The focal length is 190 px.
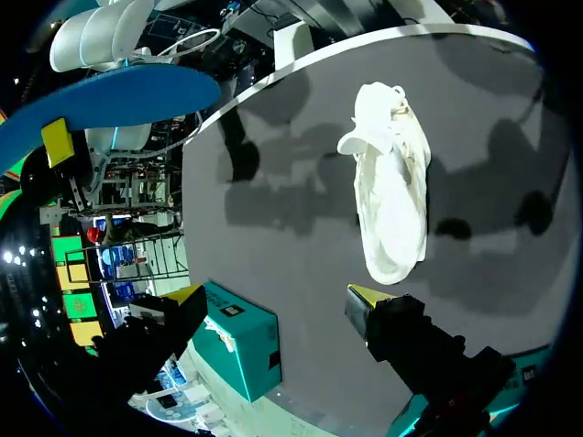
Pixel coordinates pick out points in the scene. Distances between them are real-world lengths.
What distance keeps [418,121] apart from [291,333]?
53.4 centimetres

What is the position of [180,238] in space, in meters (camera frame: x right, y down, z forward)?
(-1.968, 0.359, 3.025)

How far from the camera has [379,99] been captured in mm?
206

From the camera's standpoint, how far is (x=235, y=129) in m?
0.53

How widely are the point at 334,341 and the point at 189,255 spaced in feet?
2.44

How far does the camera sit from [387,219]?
0.20 meters

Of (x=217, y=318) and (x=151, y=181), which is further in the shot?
(x=151, y=181)

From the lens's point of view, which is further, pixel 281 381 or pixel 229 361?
pixel 229 361

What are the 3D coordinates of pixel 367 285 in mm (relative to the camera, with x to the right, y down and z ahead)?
(134, 118, 310)

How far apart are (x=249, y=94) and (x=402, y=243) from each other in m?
0.55

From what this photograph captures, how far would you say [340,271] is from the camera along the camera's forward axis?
0.34 metres

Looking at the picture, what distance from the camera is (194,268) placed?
0.79 metres

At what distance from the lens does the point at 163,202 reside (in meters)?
2.10

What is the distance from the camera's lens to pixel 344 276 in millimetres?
340

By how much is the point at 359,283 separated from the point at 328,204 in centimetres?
15.5

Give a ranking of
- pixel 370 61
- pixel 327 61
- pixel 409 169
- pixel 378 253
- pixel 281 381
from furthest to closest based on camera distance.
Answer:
pixel 281 381 > pixel 327 61 > pixel 370 61 > pixel 378 253 > pixel 409 169

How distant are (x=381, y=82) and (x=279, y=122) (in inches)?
9.81

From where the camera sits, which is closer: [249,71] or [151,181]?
[249,71]

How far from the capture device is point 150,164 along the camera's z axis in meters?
1.79

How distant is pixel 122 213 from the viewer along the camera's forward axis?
61.45 inches

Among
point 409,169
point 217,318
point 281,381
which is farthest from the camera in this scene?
point 281,381

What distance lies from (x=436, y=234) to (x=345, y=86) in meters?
0.31

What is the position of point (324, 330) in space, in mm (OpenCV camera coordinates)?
(73, 245, 372)
